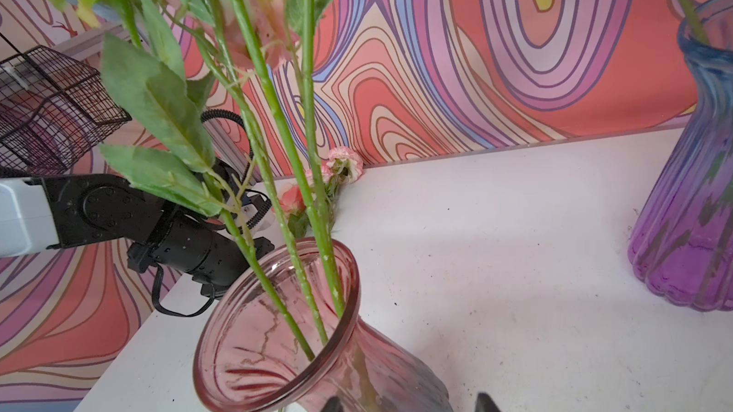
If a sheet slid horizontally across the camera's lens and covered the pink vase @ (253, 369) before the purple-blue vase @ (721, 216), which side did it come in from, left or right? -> left
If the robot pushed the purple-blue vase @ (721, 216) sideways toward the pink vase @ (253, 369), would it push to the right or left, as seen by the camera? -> left
